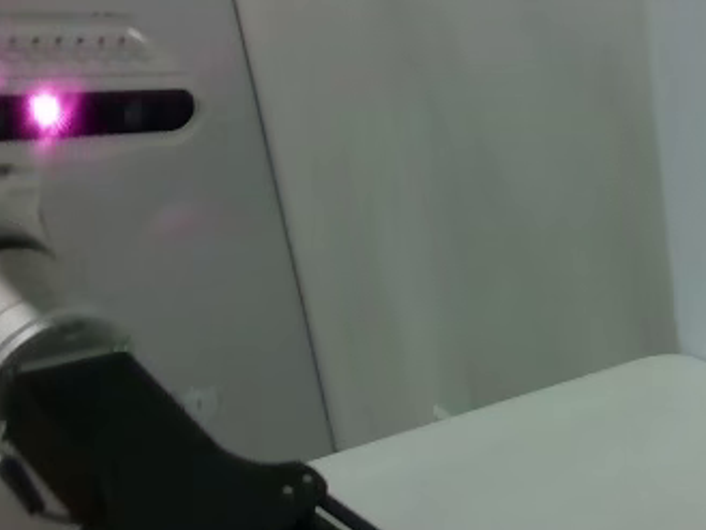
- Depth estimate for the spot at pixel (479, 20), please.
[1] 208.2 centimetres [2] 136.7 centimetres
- 2
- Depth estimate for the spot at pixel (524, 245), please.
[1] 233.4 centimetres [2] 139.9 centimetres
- 2
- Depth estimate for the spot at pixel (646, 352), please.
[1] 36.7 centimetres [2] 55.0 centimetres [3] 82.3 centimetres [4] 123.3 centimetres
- 4
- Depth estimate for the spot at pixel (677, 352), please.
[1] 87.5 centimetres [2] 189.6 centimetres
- 1
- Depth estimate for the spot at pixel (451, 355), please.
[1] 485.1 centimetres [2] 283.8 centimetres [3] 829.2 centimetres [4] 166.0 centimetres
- 4
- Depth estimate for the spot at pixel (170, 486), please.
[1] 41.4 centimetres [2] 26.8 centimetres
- 1
